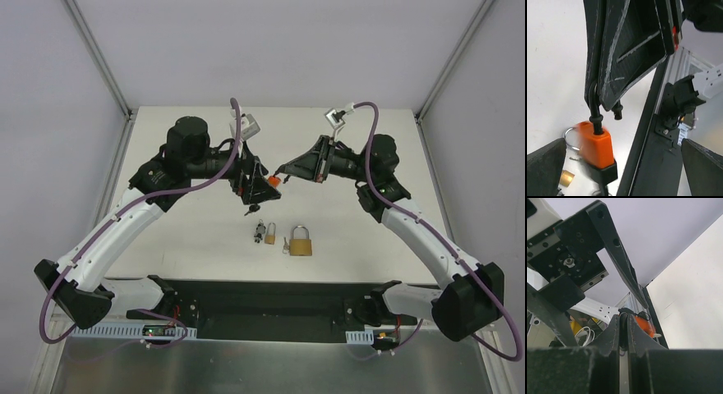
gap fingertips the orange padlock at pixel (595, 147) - 2.1 cm
